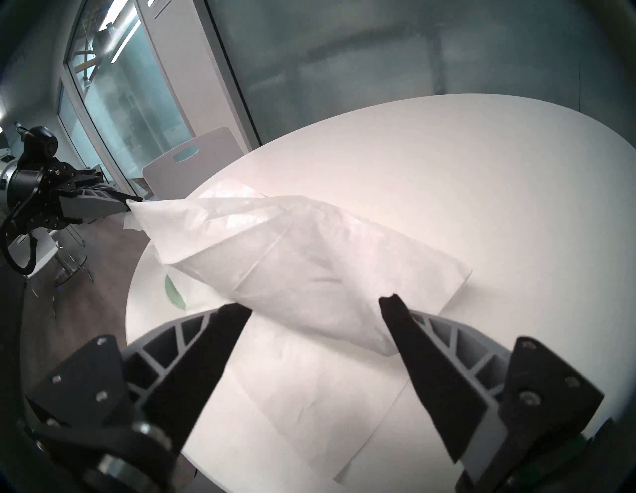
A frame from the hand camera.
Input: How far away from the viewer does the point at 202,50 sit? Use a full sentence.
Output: Looking through the camera, the point at 202,50 is about 1030 mm away.
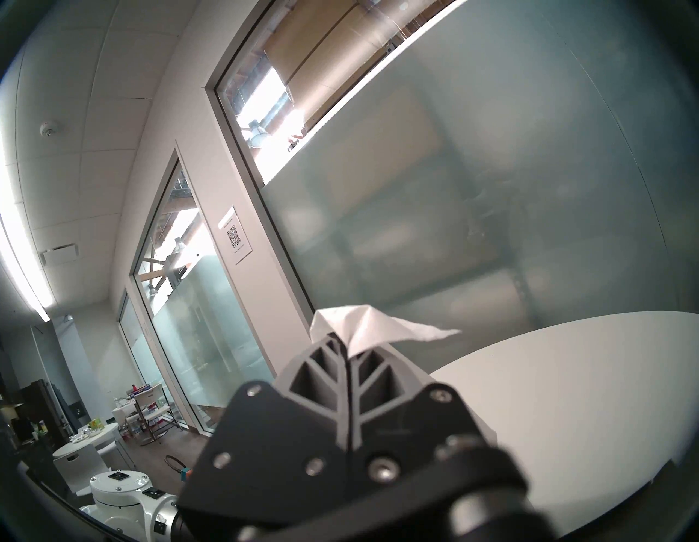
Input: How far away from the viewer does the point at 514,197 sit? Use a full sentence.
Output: Looking through the camera, the point at 514,197 is about 764 mm away.
